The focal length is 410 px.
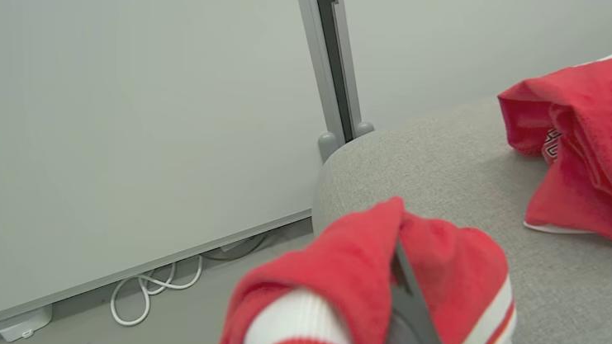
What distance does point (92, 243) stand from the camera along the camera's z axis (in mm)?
827

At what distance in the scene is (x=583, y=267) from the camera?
242mm

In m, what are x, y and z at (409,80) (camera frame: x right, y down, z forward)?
(0.205, -0.183, 0.806)

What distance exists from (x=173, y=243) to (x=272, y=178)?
24.2cm

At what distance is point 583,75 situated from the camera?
235mm

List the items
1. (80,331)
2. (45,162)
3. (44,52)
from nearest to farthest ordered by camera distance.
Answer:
(44,52) → (45,162) → (80,331)

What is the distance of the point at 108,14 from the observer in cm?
66.7

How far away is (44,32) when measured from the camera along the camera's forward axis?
2.170 ft

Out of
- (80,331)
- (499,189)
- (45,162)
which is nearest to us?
(499,189)

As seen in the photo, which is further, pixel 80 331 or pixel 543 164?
pixel 80 331

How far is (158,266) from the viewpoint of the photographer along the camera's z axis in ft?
2.882

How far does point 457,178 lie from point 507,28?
568 mm

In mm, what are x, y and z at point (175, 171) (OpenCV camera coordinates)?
(-239, 1, 796)

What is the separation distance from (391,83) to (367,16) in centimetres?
13.3

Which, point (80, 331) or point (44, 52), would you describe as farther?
point (80, 331)

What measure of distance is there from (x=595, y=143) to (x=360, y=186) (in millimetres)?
246

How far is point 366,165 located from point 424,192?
0.103 m

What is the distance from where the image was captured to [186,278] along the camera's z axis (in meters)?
0.920

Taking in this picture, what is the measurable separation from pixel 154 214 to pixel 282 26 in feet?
1.407

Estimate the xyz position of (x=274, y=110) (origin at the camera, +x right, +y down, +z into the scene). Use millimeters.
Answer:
(-57, -113, 783)

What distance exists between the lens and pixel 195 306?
837mm

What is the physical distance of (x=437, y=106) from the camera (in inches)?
33.09

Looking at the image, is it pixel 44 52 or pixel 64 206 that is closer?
pixel 44 52
